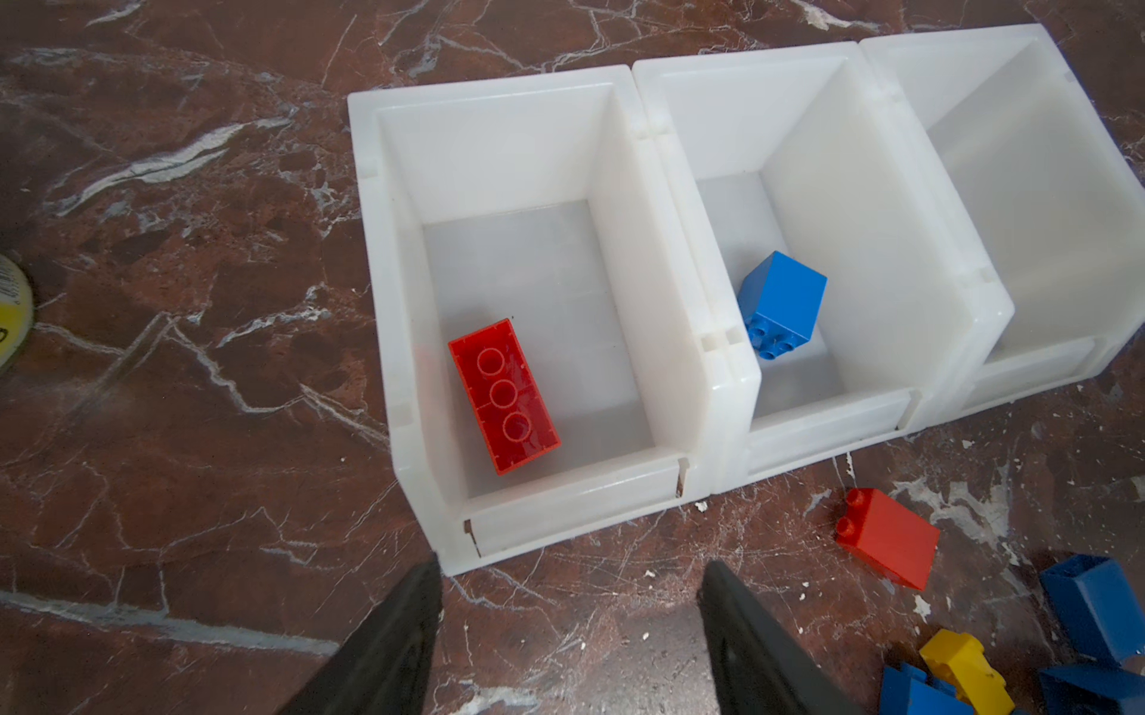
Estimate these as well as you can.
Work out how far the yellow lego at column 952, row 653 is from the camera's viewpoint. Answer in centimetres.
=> Maybe 19.5 cm.
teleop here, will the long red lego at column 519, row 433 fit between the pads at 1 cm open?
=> No.
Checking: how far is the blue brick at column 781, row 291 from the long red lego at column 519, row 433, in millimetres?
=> Close to 151 mm.
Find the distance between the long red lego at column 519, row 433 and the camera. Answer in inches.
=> 7.5 in or so.
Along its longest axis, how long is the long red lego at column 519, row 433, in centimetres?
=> It's about 6.4 cm long.
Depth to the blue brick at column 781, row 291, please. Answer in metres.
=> Estimated at 0.210 m.
